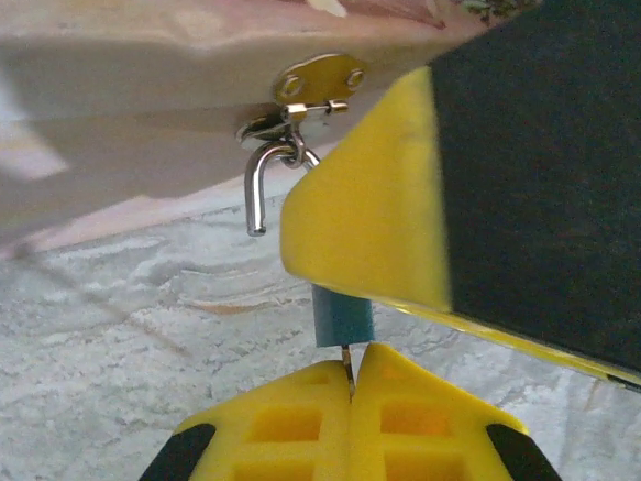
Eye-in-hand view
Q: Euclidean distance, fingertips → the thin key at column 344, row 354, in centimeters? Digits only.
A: 1.0
